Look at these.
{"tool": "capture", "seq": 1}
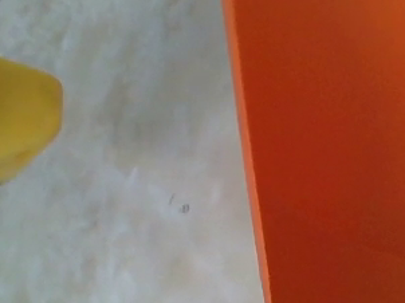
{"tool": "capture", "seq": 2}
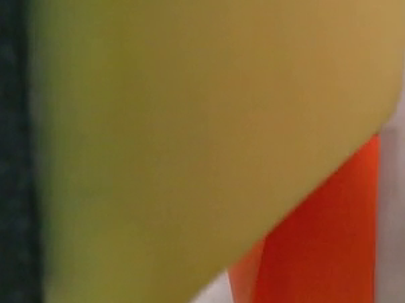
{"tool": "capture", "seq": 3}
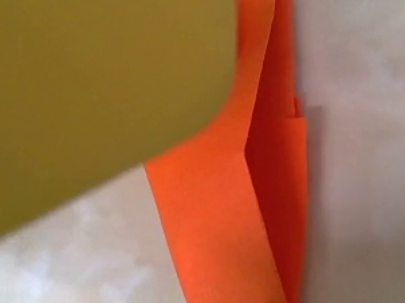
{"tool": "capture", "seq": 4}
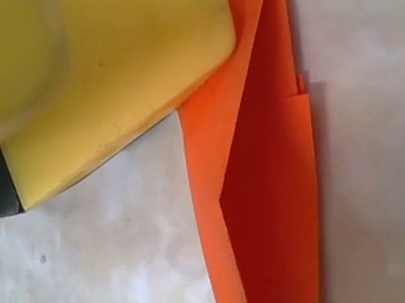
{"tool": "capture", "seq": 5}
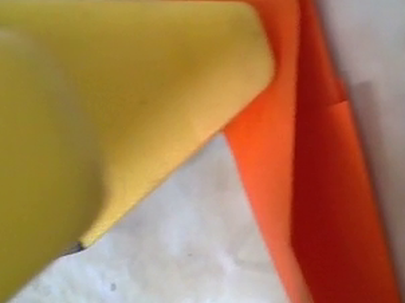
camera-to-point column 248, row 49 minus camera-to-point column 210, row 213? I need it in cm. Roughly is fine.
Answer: -5
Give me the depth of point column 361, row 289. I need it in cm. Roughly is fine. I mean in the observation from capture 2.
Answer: 11
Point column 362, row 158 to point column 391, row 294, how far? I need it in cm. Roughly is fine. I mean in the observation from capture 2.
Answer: 3
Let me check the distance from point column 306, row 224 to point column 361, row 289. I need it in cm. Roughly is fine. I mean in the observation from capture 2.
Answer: 2
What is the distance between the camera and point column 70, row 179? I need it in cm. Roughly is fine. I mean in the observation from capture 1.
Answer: 27
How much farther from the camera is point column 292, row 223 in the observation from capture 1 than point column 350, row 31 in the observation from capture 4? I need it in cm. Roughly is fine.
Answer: 3
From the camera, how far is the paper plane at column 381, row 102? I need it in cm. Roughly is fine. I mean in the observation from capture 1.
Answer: 13
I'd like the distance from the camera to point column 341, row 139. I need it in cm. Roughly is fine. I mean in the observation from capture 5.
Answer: 9
